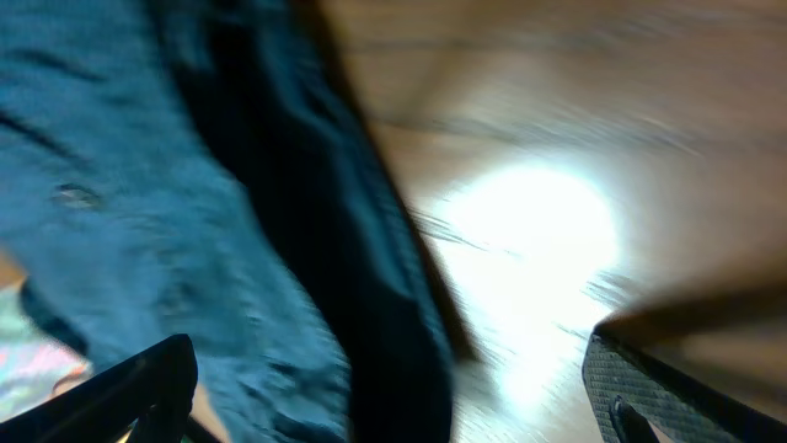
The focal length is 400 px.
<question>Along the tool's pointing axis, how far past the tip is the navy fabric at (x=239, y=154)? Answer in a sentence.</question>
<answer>Along where the gripper points, the separation between its tips and the navy fabric at (x=239, y=154) is 38 millimetres.</answer>
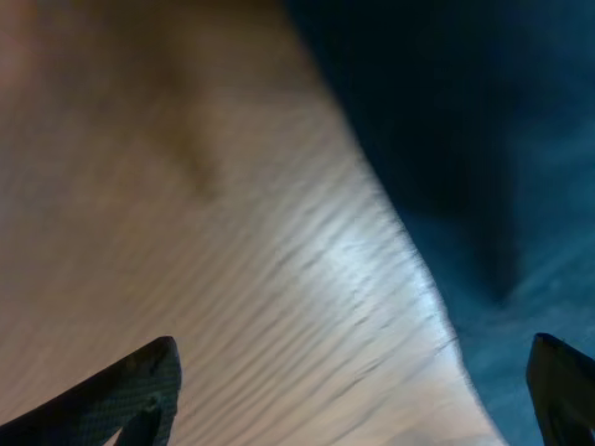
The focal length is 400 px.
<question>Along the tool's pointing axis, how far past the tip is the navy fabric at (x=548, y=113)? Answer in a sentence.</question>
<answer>Along where the gripper points, the separation between its tips and the navy fabric at (x=548, y=113) is 36 millimetres.</answer>
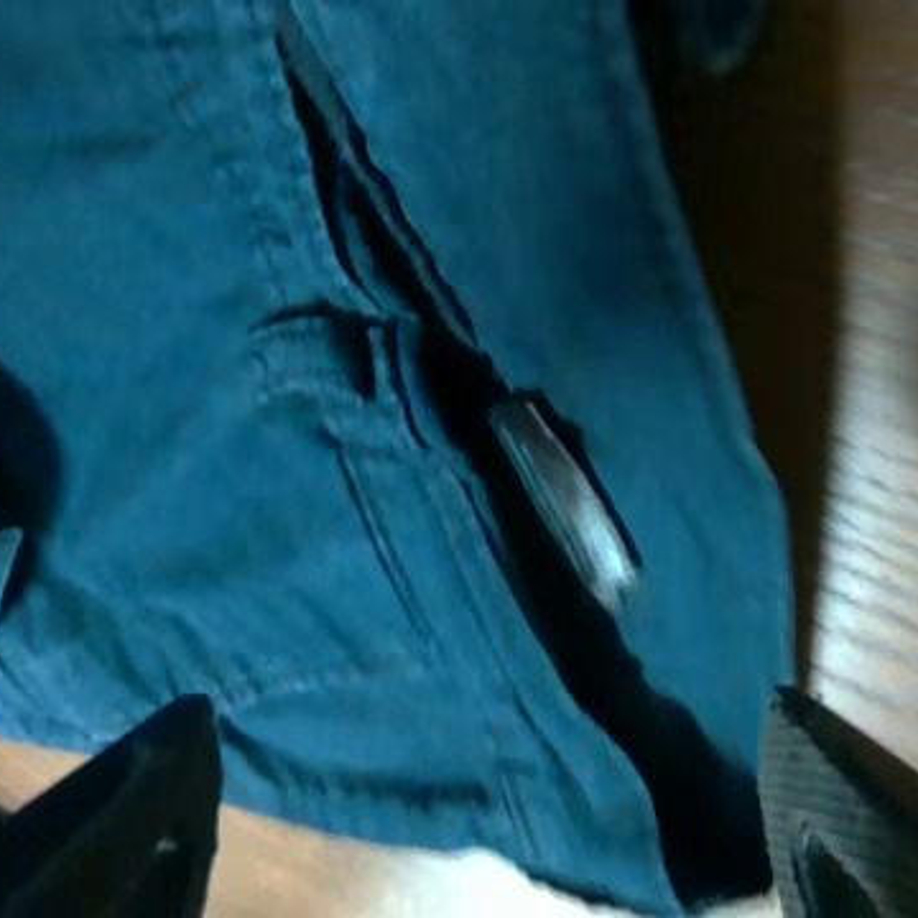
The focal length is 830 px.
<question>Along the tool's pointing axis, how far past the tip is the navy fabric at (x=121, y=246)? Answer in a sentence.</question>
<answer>Along where the gripper points, the separation between its tips and the navy fabric at (x=121, y=246) is 73 millimetres.</answer>
